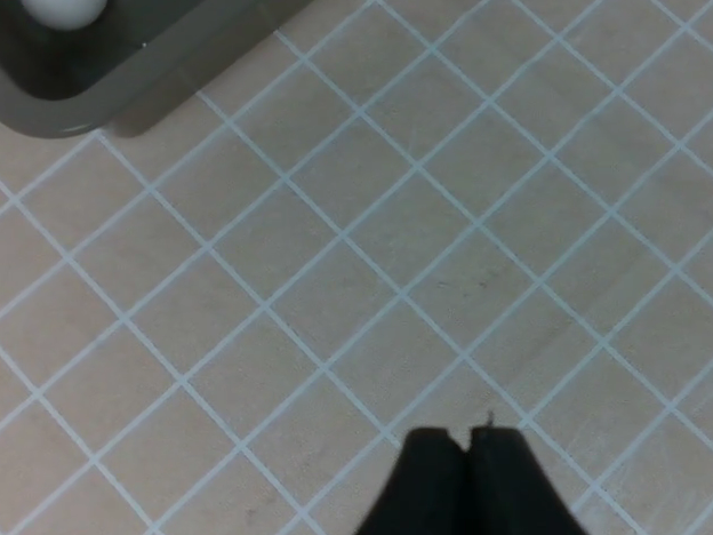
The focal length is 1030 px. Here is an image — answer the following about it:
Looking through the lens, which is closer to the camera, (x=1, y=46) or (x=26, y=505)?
(x=26, y=505)

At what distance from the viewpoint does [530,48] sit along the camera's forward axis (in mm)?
491

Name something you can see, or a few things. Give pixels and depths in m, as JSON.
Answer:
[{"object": "box", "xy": [48, 114], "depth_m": 0.401}]

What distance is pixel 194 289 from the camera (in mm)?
471

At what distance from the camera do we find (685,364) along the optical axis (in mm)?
442

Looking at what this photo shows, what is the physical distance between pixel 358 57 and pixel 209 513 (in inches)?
8.68

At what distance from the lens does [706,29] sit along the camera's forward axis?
0.49 m

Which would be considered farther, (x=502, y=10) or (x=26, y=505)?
(x=502, y=10)

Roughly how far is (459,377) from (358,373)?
0.04 m

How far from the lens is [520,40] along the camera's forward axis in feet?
1.62

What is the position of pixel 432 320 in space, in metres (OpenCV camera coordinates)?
(0.034, 0.024, 0.457)

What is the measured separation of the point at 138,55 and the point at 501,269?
0.588ft

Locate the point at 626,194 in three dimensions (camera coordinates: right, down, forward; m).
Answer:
(0.124, -0.033, 0.466)

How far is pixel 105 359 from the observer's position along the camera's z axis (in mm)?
465

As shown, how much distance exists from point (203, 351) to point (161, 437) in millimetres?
40

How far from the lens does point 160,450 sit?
45.2 cm

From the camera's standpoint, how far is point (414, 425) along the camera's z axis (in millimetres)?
445

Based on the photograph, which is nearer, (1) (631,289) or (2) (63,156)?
(1) (631,289)
